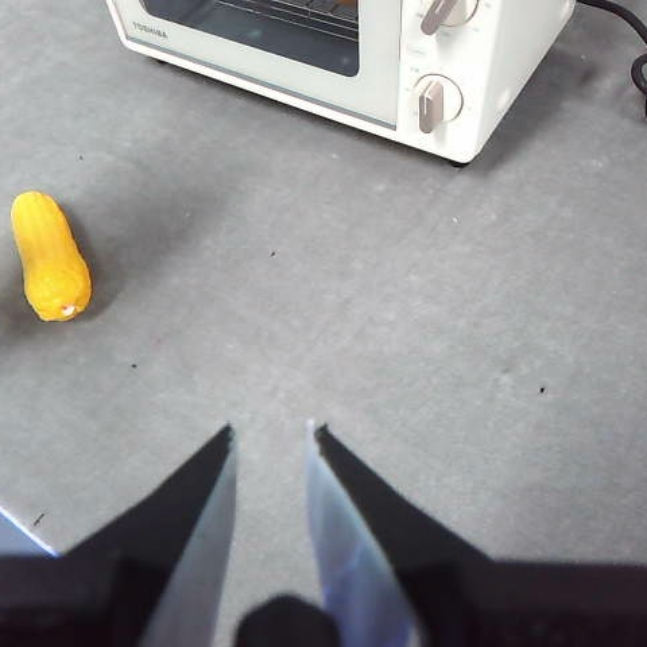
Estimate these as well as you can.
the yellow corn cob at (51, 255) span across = 43 mm
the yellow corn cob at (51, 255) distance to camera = 446 mm
